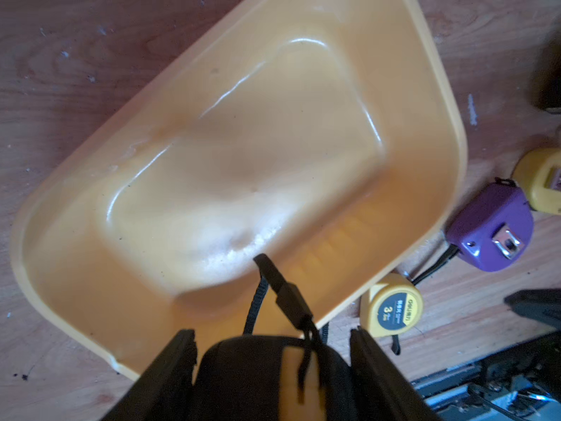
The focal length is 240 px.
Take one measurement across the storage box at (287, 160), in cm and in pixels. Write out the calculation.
Real span ≈ 24.5 cm
Endpoints: (76, 340), (431, 39)
Apparent span = √((431 - 76)² + (340 - 39)²) = 465 px
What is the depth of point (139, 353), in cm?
15.4
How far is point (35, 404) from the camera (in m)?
0.214
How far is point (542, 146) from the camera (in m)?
0.238
